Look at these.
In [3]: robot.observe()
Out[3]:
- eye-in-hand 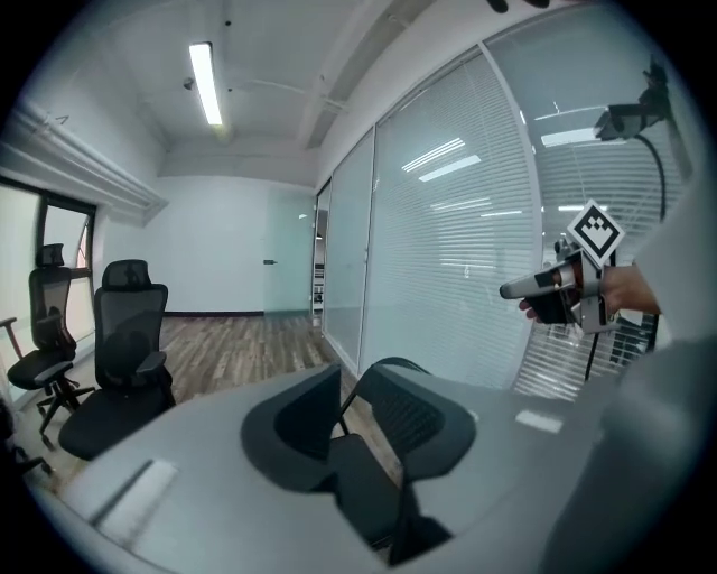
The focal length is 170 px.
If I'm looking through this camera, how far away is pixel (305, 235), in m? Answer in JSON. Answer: {"estimate_m": 2.57}
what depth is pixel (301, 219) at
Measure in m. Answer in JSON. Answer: {"estimate_m": 2.49}
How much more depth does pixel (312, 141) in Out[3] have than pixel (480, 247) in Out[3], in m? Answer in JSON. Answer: {"estimate_m": 1.63}
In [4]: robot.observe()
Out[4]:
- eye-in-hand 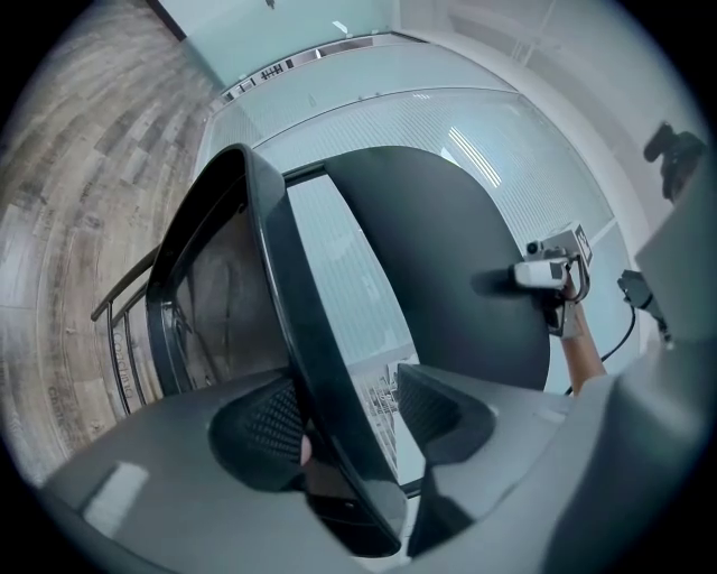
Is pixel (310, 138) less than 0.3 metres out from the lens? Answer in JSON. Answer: {"estimate": false}
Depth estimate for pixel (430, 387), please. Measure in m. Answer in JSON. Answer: {"estimate_m": 0.07}
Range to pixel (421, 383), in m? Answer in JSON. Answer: {"estimate_m": 0.07}
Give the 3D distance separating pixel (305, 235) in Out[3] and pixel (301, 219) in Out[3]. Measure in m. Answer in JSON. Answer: {"estimate_m": 0.27}
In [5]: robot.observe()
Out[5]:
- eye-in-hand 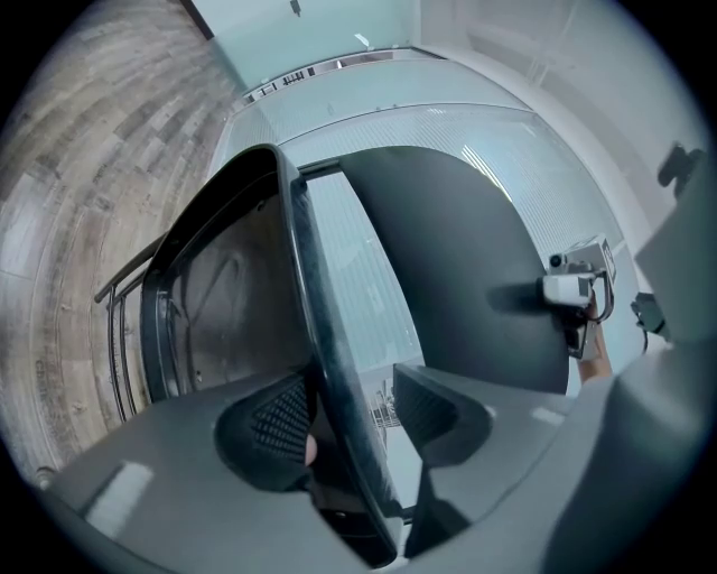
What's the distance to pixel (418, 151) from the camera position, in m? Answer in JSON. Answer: {"estimate_m": 0.19}
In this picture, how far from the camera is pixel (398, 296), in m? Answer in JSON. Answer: {"estimate_m": 0.46}
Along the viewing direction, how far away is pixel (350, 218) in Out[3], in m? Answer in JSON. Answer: {"estimate_m": 1.48}
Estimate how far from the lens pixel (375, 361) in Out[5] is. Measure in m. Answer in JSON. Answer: {"estimate_m": 0.46}
